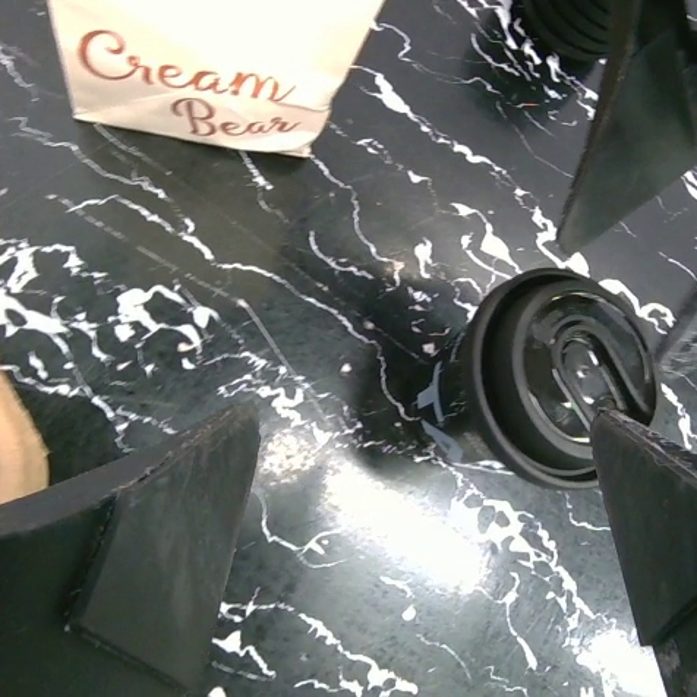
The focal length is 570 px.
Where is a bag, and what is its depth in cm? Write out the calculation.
Location: (233, 71)
Edges: (65, 75), (344, 75)
Span in pixels = 344 - 65 = 279 px
Physical span ≈ 11.7 cm
Depth = focal length * physical span / span in pixels = 570 * 11.7 / 279 = 23.9 cm
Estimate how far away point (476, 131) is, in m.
0.36
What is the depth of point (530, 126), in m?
0.38
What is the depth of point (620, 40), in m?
0.20
